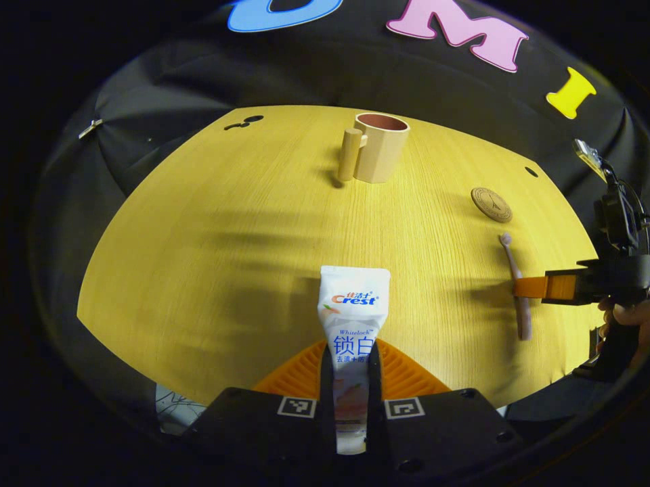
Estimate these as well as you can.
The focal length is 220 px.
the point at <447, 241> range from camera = 233 millimetres
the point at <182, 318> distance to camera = 176 millimetres
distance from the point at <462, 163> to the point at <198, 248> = 493 millimetres
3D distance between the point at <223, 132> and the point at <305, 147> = 222 millimetres
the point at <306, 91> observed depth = 440 millimetres
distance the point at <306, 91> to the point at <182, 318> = 608 millimetres
